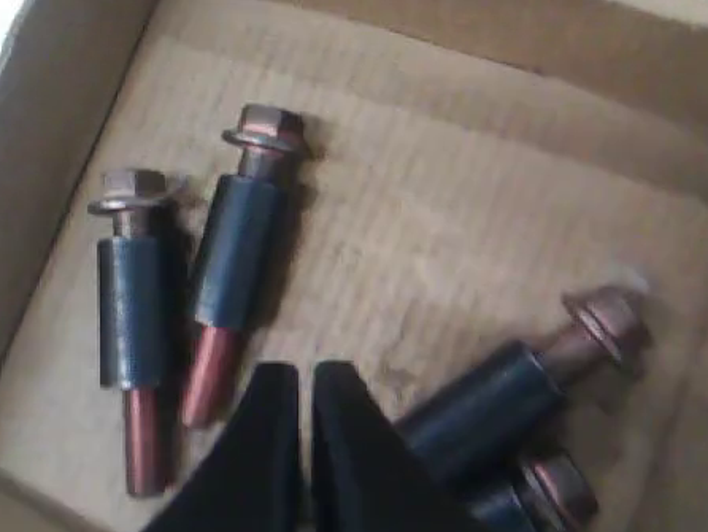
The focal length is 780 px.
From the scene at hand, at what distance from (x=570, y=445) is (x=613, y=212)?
0.172ft

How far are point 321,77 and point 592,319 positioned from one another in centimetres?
8.5

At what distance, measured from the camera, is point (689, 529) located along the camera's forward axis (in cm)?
14.9

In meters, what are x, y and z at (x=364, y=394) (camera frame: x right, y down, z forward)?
(0.001, 0.017, 0.106)

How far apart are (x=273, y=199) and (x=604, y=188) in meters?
0.075

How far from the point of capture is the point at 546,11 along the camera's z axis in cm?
15.6

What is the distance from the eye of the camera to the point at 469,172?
0.610 feet

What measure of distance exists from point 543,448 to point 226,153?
101 millimetres

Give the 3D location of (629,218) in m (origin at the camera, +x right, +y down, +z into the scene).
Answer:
(0.062, -0.011, 0.180)

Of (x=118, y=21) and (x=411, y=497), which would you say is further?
(x=118, y=21)

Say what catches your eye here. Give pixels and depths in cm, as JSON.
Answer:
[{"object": "cardboard box", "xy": [3, 173], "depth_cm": 17.6}]

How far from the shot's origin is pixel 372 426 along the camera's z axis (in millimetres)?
97

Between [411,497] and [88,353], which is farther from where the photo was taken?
[88,353]

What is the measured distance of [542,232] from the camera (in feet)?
0.600

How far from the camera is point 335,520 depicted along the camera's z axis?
87 mm

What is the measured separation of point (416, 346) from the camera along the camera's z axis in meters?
0.184

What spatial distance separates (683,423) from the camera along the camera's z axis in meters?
0.168
